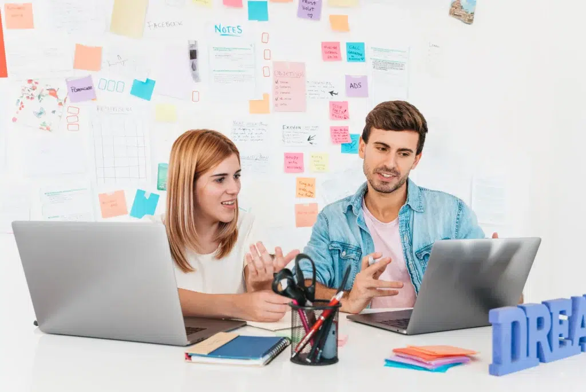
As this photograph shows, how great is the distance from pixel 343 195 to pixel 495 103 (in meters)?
0.95

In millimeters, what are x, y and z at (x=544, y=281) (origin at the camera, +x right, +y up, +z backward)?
(1290, -439, -2998)

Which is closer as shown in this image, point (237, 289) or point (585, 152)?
point (237, 289)

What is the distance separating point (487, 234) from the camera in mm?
2986

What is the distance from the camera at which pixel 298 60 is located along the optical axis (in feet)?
9.05

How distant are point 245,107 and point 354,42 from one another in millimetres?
622

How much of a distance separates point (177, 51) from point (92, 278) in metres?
1.68

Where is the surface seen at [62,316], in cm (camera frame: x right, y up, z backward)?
(-50, -26, -126)

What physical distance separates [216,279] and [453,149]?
1.55 meters

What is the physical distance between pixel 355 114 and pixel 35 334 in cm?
188

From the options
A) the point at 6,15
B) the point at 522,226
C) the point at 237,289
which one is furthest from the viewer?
the point at 522,226

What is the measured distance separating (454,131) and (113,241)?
7.22ft

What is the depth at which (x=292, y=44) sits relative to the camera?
2754mm

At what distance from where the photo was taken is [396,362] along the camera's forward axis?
1029 millimetres

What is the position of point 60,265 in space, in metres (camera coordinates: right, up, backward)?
(-0.48, -0.14, -1.20)

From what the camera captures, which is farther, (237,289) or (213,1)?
(213,1)

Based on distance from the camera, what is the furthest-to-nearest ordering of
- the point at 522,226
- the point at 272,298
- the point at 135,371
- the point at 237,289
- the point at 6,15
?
the point at 522,226, the point at 6,15, the point at 237,289, the point at 272,298, the point at 135,371

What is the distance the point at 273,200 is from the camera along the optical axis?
8.99 ft

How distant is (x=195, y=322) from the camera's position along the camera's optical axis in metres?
1.38

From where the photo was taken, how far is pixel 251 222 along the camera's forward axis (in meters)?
2.07

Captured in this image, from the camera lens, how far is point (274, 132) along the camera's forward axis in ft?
8.98

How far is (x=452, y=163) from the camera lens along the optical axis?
294 cm

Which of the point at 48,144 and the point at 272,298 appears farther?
the point at 48,144
